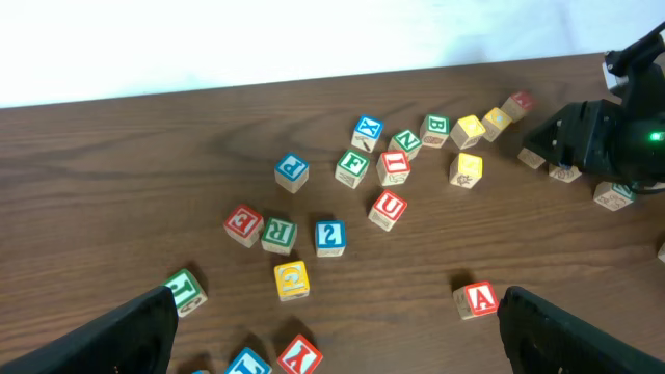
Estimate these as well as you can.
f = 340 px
Operator: Is the spot at pixel (171, 47) more in the foreground than the spot at pixel (24, 245)?
Robot: no
Operator: Estimate the camera's range to the spot at pixel (363, 349).
Robot: Roughly 33.3 cm from the viewpoint.
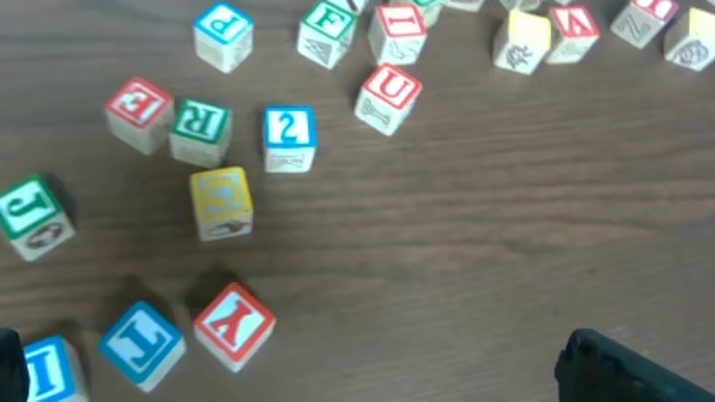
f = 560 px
Operator: Is the spot at pixel (341, 57) more in the foreground than the spot at pixel (274, 115)?
Robot: no
Operator: Estimate the camera's range to the spot at pixel (597, 139).
Robot: Roughly 41.5 cm from the viewpoint.
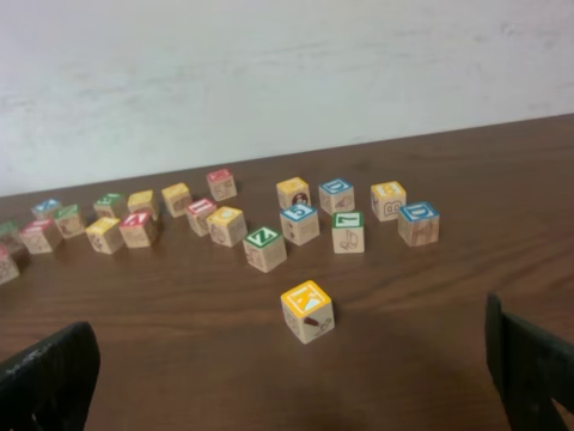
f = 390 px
Operator: Is the spot at pixel (466, 313) more in the foreground than the spot at pixel (78, 149)?
Robot: yes
Operator: Estimate the camera's range to the spot at pixel (56, 59).
Robot: Roughly 54.0 cm from the viewpoint.
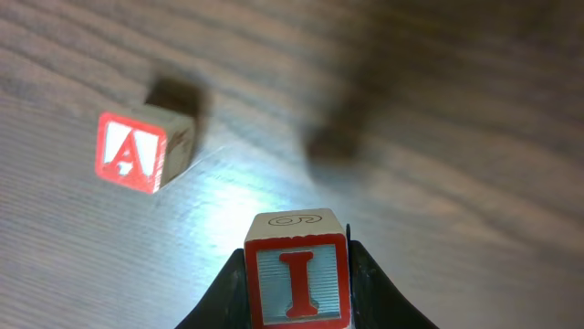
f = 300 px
Operator: Is the spot at pixel (336, 22) more in the foreground than the spot at pixel (267, 187)?
Robot: yes
Operator: Estimate the camera's range to the spot at pixel (376, 100).
Robot: Roughly 13.6 cm from the viewpoint.
